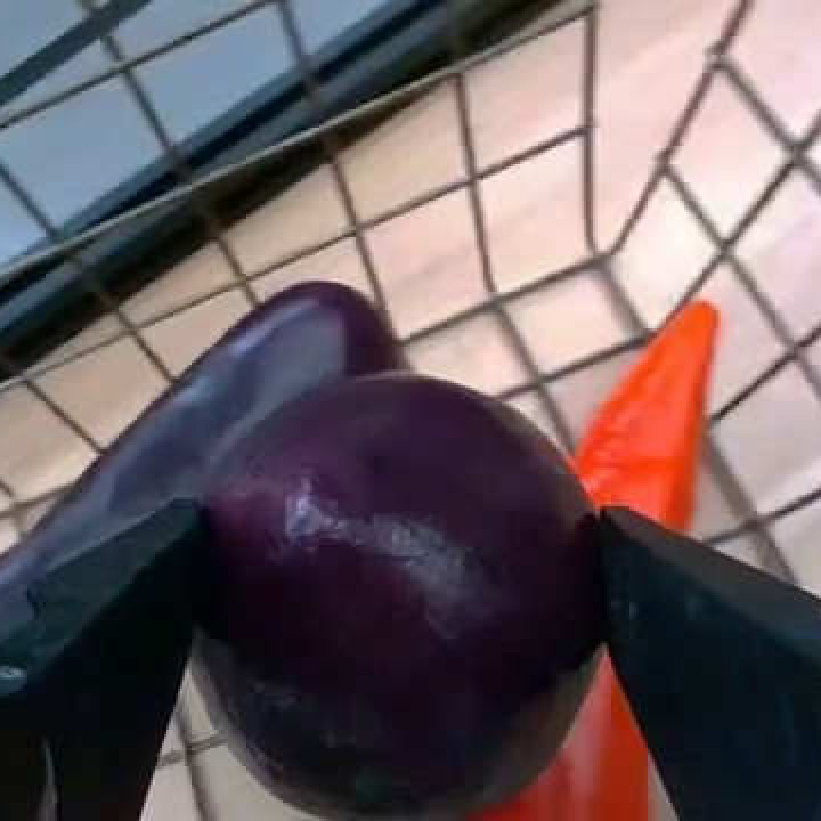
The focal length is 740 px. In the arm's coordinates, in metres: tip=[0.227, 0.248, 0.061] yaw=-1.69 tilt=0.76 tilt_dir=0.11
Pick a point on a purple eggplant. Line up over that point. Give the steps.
Purple eggplant: pixel (388, 596)
Spot straight below the gripper: (394, 547)
Gap right in the image ~ 0.001 m
Gap up in the image ~ -0.010 m
Image right, in the arm's axes = (cos(yaw), sin(yaw)) = (cos(-1.69), sin(-1.69)) = (-0.119, -0.993)
Image up, in the arm's axes = (-sin(yaw), cos(yaw)) = (0.993, -0.119)
Move = gap right * image right + gap up * image up = 0.001 * (-0.119, -0.993) + (-0.010) * (0.993, -0.119) = (-0.010, 0.000) m
Target = tip + move = (0.227, 0.248) + (-0.010, 0.000) = (0.217, 0.248) m
Distance to move = sqrt((-0.010)**2 + 0.000**2) = 0.010 m
Lined up before moving (within 0.02 m)? 0.010 < 0.02, so yes
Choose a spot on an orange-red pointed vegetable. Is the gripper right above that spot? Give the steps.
Orange-red pointed vegetable: pixel (644, 434)
Spot straight below the gripper: (394, 547)
Gap right in the image ~ 0.048 m
Gap up in the image ~ 0.034 m
Image right, in the arm's axes = (cos(yaw), sin(yaw)) = (cos(-1.69), sin(-1.69)) = (-0.119, -0.993)
Image up, in the arm's axes = (-sin(yaw), cos(yaw)) = (0.993, -0.119)
Move = gap right * image right + gap up * image up = 0.048 * (-0.119, -0.993) + 0.034 * (0.993, -0.119) = (0.028, -0.052) m
Target = tip + move = (0.227, 0.248) + (0.028, -0.052) = (0.255, 0.196) m
Distance to move = sqrt(0.028**2 + (-0.052)**2) = 0.059 m
Lined up (within 0.02 m)? 0.059 >= 0.02, so no
